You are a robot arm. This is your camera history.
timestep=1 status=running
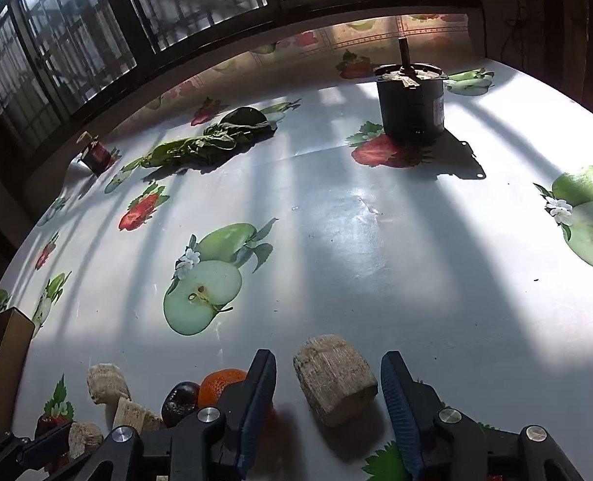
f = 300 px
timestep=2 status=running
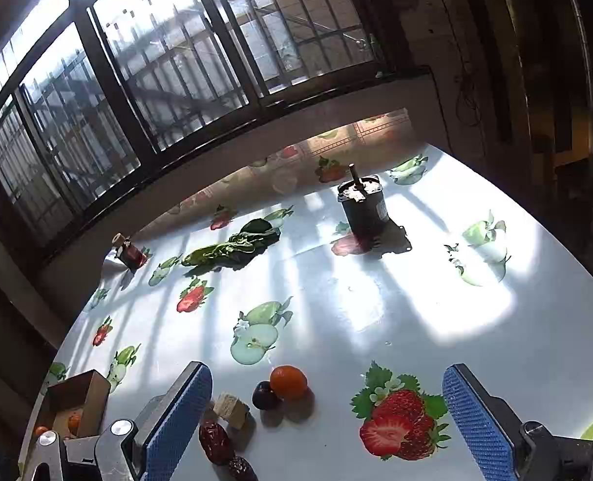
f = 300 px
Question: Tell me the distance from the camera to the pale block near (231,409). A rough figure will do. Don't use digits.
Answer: two hundred twenty-two millimetres

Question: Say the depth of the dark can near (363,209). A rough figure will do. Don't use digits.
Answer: three hundred seventy-seven millimetres

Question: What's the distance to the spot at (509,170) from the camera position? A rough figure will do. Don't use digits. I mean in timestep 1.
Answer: one hundred seventy-seven millimetres

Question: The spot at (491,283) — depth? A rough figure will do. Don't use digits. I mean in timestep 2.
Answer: two hundred thirty-nine millimetres

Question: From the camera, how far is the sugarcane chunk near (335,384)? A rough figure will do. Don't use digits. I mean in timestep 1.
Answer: ninety-six millimetres

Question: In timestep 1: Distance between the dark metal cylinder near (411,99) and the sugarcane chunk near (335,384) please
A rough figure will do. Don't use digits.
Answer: two hundred twelve millimetres

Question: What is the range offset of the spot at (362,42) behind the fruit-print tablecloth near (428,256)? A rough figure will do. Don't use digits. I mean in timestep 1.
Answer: two hundred fifty-two millimetres

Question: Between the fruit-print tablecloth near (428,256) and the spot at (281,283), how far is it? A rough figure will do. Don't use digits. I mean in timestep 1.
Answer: eighty-three millimetres

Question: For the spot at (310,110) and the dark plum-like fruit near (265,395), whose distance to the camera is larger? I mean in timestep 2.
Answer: the spot at (310,110)

